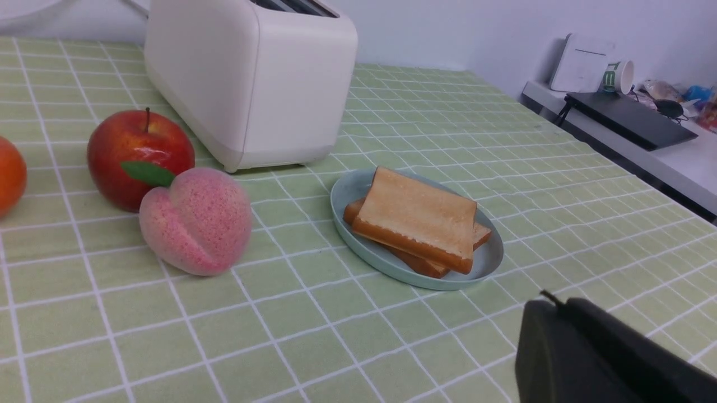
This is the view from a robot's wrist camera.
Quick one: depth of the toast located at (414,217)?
roughly 48.7 cm
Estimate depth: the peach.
roughly 35.0 cm
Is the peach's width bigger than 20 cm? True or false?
false
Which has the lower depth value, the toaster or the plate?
the toaster
